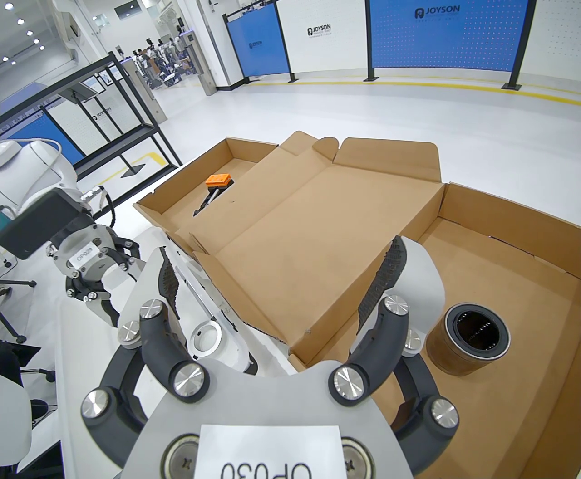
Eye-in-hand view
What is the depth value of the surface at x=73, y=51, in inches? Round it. Maybe 160 in.
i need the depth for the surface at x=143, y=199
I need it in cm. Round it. Estimated at 55 cm.
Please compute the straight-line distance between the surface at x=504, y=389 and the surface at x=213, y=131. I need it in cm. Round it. Close to 335 cm.
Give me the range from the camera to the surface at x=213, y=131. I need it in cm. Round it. Maybe 294 cm.
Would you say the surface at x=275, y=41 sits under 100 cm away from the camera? no
